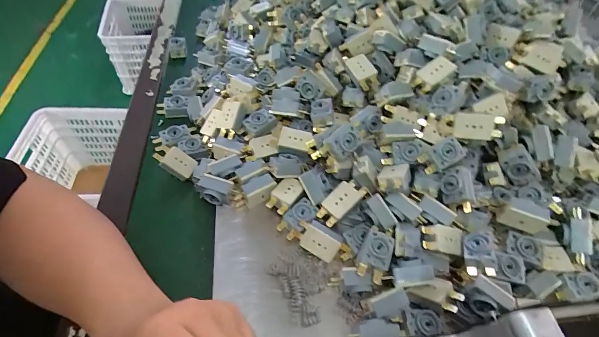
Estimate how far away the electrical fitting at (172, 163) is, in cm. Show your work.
Endpoints: (156, 147), (192, 173)
True size ≈ 5.5 cm
Apparent size = √((192 - 156)² + (173 - 147)²) = 44 px
Focal length ≈ 320 px
Depth = focal length × true size / apparent size = 320 × 5.5 / 44 = 40.0 cm
